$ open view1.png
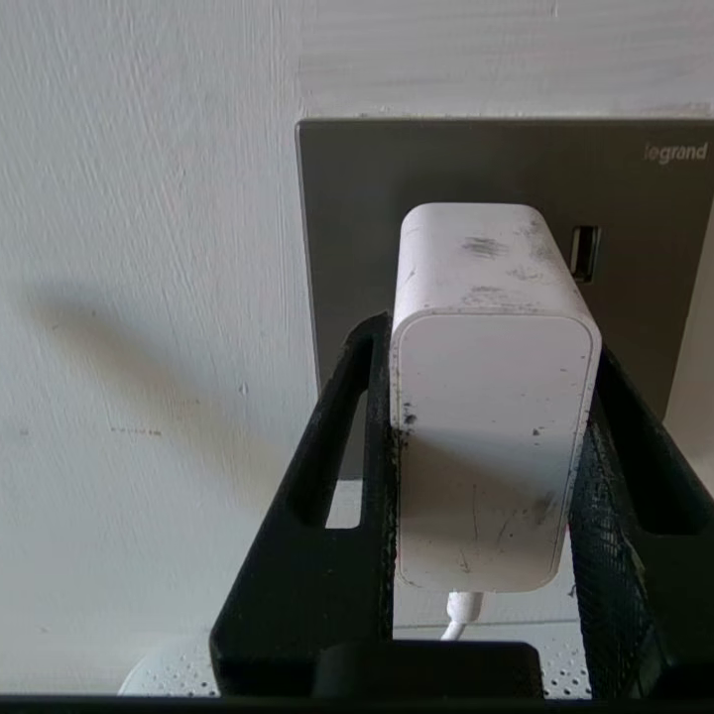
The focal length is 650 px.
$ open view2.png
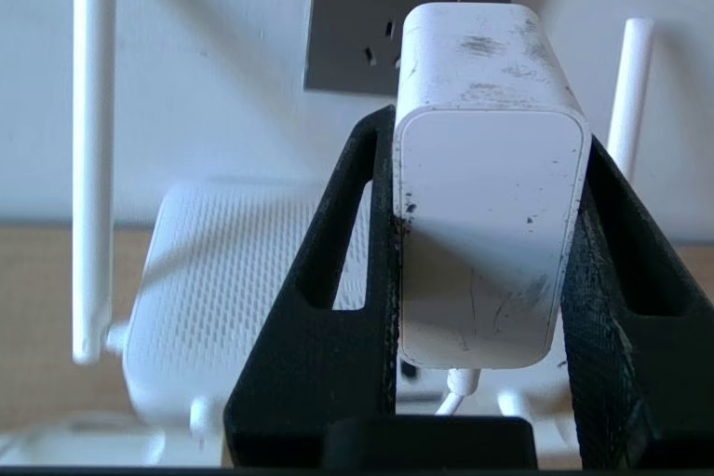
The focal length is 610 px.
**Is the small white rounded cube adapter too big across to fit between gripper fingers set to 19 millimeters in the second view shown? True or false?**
true

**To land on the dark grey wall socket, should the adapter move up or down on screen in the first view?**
up

